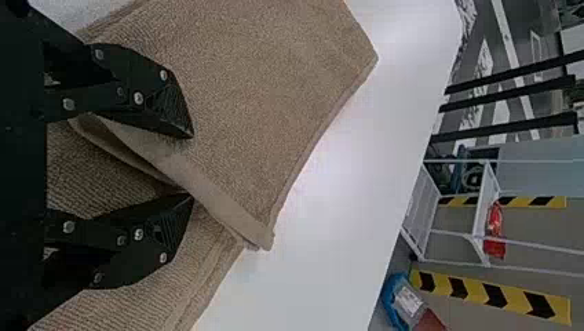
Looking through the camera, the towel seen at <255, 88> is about 246 millimeters away.
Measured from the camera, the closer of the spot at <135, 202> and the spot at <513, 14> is the spot at <135, 202>.
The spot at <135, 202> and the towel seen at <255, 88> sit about 124 millimeters from each other.
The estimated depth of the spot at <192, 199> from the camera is 193 millimeters.
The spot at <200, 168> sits 207 millimeters from the camera.
